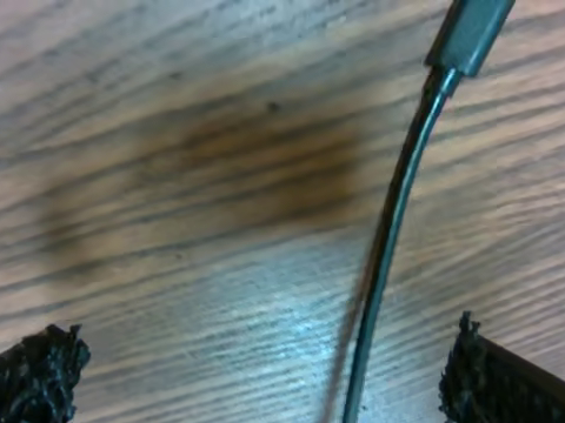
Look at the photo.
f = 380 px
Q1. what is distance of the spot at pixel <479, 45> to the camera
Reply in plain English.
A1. Relative to the camera, the spot at pixel <479, 45> sits at a depth of 10.1 cm.

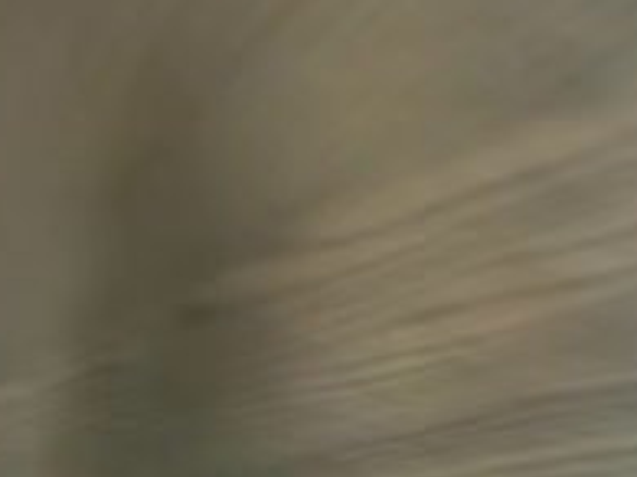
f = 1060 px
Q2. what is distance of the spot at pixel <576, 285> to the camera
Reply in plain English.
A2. Relative to the camera, the spot at pixel <576, 285> sits at a depth of 27.5 cm.

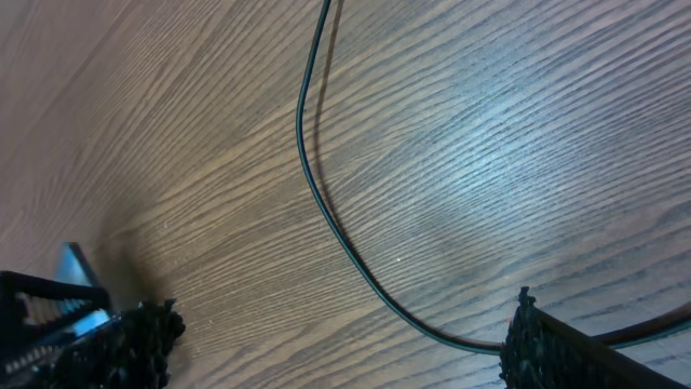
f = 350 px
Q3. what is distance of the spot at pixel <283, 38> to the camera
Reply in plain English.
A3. Relative to the camera, the spot at pixel <283, 38> sits at a depth of 27.8 cm.

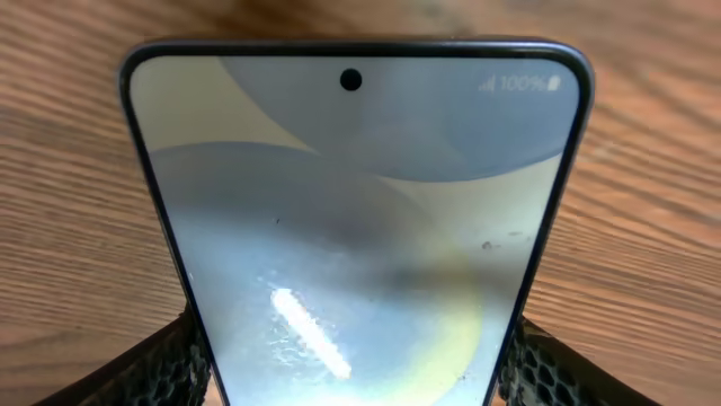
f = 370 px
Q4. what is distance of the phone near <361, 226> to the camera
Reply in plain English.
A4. Relative to the camera, the phone near <361, 226> sits at a depth of 7.2 cm.

